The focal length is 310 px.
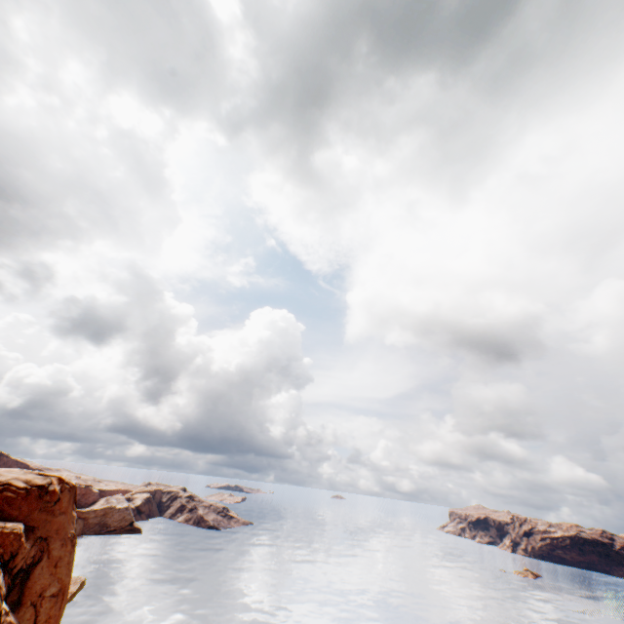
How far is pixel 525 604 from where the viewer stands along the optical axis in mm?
76750

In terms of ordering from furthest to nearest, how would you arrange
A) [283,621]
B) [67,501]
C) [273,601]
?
[273,601], [283,621], [67,501]

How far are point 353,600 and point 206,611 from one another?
31.6 metres

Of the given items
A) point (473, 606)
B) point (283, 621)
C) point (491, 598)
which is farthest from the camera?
point (491, 598)

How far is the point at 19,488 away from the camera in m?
36.3

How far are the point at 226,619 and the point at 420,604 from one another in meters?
44.2

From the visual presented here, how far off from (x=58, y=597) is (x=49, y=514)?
944 cm

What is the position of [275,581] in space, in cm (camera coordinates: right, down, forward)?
(-845, 6232, 7212)

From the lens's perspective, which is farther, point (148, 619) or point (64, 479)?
point (148, 619)

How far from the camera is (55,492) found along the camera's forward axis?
3944 centimetres

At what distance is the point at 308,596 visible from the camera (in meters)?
66.1

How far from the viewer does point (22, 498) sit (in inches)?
1401

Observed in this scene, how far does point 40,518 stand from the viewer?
36.5 meters

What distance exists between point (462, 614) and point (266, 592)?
4186 centimetres

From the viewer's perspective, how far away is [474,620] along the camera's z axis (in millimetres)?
64000

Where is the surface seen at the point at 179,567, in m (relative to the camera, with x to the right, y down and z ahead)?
(-31.10, 60.24, 73.44)

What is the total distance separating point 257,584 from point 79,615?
34.5 meters

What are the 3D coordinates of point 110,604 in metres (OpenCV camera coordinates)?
(-34.06, 49.40, 52.78)

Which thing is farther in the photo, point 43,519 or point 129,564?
point 129,564

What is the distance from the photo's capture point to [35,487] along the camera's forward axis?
37719mm

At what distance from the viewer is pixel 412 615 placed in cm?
6275

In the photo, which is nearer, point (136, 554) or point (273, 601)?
point (273, 601)

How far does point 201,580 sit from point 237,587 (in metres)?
8.25
